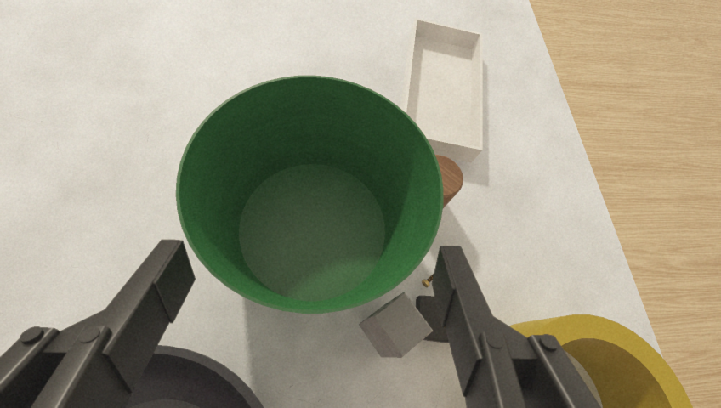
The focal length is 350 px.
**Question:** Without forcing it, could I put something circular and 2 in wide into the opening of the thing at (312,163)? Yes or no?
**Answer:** Yes.

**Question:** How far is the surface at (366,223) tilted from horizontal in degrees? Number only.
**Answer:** 0

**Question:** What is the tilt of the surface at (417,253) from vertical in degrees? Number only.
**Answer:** 11

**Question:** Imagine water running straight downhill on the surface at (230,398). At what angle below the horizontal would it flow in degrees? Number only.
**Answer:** 48

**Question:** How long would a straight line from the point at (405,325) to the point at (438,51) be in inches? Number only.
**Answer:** 10

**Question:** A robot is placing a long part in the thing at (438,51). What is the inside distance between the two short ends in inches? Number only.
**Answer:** 5

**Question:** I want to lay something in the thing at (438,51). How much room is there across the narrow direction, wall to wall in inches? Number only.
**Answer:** 2

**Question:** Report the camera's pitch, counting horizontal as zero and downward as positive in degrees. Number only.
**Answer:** 65

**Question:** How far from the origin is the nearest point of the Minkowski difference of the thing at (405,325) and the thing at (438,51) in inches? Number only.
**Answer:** 5

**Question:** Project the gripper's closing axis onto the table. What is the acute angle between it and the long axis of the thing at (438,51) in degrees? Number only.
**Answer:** 82

